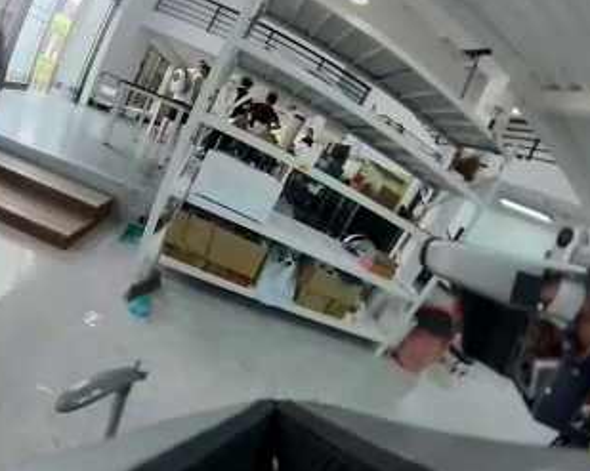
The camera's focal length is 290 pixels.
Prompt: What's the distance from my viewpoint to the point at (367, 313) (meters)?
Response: 2.488

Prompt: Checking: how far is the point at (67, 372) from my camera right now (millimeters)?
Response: 771

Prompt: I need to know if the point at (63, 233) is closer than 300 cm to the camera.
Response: Yep.

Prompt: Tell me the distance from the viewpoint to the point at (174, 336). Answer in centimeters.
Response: 126.7

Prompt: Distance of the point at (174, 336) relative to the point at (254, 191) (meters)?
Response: 0.864

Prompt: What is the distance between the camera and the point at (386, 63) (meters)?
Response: 1.663

